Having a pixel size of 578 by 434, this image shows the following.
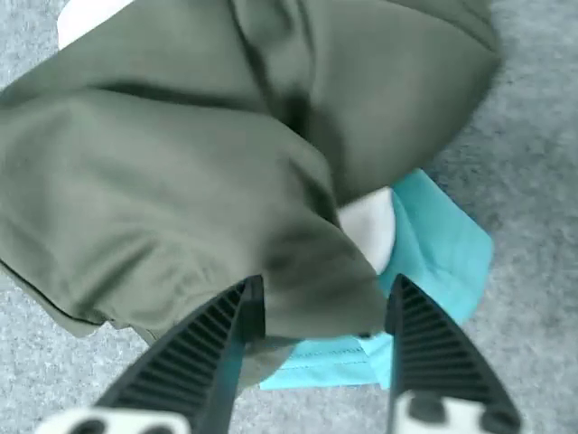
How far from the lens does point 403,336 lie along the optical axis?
99mm

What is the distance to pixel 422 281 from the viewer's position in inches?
7.07

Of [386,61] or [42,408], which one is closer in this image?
[386,61]

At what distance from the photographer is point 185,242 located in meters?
0.15

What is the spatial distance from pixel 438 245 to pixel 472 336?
0.06m

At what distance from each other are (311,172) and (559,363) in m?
0.17

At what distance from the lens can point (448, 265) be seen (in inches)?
7.26

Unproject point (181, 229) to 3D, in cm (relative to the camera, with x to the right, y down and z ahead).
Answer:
(-3.8, 0.4, 14.7)

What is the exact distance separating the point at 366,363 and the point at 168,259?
4.55 inches

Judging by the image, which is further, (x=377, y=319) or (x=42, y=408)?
(x=42, y=408)

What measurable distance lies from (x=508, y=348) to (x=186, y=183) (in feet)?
0.60

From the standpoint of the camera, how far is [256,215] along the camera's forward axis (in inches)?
5.06

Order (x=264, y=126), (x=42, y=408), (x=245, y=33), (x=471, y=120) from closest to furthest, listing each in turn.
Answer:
(x=264, y=126)
(x=245, y=33)
(x=471, y=120)
(x=42, y=408)

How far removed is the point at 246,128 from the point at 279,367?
135 mm

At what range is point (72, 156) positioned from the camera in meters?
0.15

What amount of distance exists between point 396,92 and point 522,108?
96 mm

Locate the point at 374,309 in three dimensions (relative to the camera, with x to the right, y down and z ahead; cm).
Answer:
(3.0, 3.2, 14.2)

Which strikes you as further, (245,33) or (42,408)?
(42,408)

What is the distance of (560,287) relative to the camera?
20.5 cm

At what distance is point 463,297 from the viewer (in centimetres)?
18.0

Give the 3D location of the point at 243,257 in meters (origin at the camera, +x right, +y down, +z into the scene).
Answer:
(-0.015, 0.013, 0.134)

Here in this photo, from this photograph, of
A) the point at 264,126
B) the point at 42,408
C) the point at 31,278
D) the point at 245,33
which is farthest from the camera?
the point at 42,408

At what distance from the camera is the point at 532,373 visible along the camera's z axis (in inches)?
8.19
